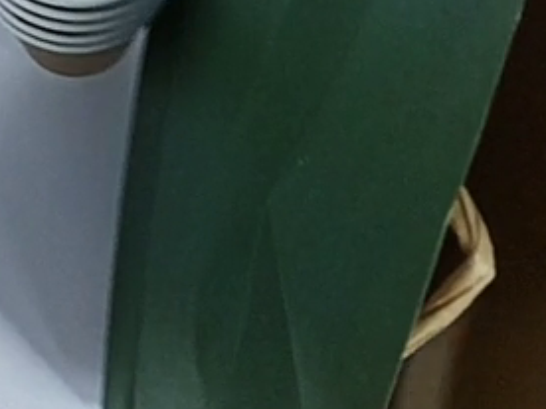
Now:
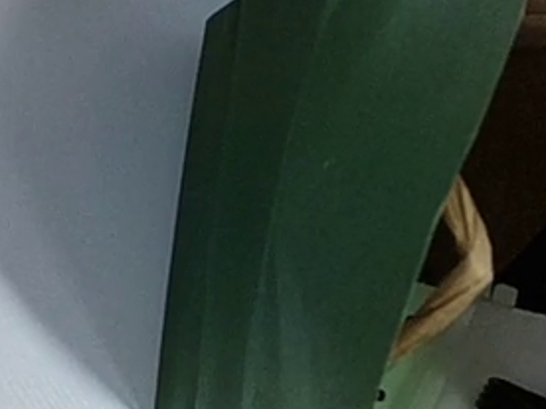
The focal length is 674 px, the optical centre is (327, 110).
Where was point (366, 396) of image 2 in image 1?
on the gripper
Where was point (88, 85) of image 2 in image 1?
[106, 174]
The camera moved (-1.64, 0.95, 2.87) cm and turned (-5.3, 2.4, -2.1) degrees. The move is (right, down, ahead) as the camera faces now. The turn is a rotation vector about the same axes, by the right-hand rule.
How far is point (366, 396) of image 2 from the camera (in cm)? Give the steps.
Same point in image 1: it moves with the camera, so can't triangulate
Estimated depth ≈ 7.8 cm
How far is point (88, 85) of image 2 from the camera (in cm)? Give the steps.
Same point in image 1: (106, 174)
Lens distortion: too large to triangulate
Estimated depth ≈ 31.2 cm
